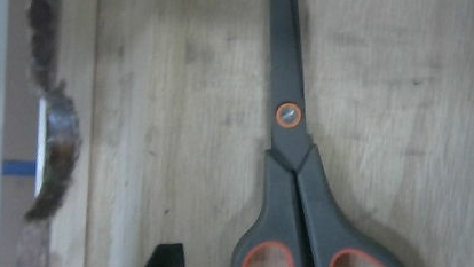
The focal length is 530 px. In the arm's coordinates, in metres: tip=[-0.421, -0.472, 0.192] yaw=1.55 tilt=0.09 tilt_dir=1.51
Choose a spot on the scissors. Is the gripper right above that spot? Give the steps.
Scissors: pixel (302, 225)
Going straight down, the gripper lands at: (317, 182)
Gap right in the picture ≈ -0.007 m
Gap up in the picture ≈ -0.020 m
Picture right, in the arm's axes = (cos(yaw), sin(yaw)) = (cos(1.55), sin(1.55)) = (0.021, 1.000)
Picture up, in the arm's axes = (-sin(yaw), cos(yaw)) = (-1.000, 0.021)
Move = gap right × picture right + gap up × picture up = -0.007 × (0.021, 1.000) + (-0.020) × (-1.000, 0.021) = (0.020, -0.007) m
Target = tip + move = (-0.421, -0.472) + (0.020, -0.007) = (-0.401, -0.479) m
Distance to move = √(0.020² + (-0.007)²) = 0.021 m
Lined up (within 0.02 m)? 0.021 ≥ 0.02, so no
